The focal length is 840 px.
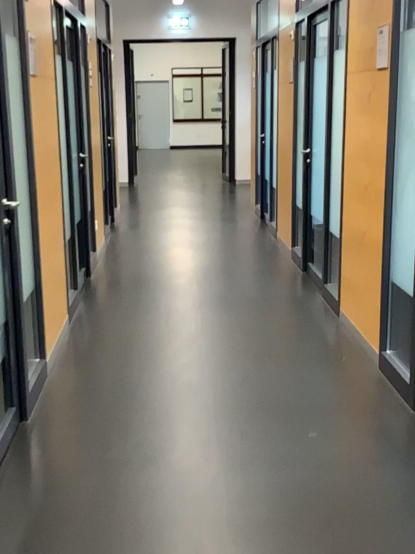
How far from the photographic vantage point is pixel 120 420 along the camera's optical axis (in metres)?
3.84

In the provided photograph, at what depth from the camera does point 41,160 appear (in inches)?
169

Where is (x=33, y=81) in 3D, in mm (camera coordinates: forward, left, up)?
(4124, 860, 966)

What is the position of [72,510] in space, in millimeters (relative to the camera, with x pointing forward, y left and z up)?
(2982, 484, -841)

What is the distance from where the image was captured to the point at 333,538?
9.12 ft

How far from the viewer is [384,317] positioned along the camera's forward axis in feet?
14.5

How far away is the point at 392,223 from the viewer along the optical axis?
430 centimetres

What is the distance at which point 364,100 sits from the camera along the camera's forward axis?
4.60 metres

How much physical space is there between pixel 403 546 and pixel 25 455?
62.9 inches

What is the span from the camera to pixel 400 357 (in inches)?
163

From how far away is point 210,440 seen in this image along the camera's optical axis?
11.8 feet

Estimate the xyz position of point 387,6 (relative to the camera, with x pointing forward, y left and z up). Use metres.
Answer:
(4.22, -0.90, 1.35)

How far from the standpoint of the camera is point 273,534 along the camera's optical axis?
2.81 meters
